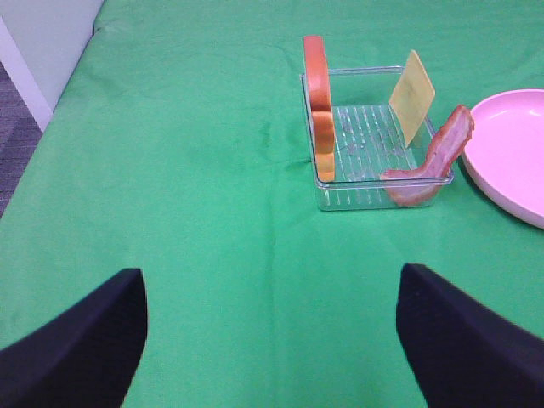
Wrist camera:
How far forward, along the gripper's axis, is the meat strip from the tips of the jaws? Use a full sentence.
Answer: Along the tool axis, the meat strip sits beyond the tool tip by 31.7 centimeters.
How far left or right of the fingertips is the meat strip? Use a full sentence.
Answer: Seen from the wrist camera, the meat strip is offset from the fingertips by 17.2 centimeters to the right.
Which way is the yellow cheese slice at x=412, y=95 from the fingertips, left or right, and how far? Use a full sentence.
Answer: The left/right gap between the gripper fingers and the yellow cheese slice at x=412, y=95 measures 16.9 centimeters to the right.
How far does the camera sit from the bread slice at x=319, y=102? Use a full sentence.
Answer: In camera coordinates, the bread slice at x=319, y=102 has a depth of 39.1 centimeters.
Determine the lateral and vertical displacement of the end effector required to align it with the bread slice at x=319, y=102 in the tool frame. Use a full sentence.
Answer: Lining up the fingers on the bread slice at x=319, y=102 means moving them 5.0 centimeters to the right and 0.6 centimeters up.
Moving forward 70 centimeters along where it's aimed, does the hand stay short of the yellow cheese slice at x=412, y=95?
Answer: nope
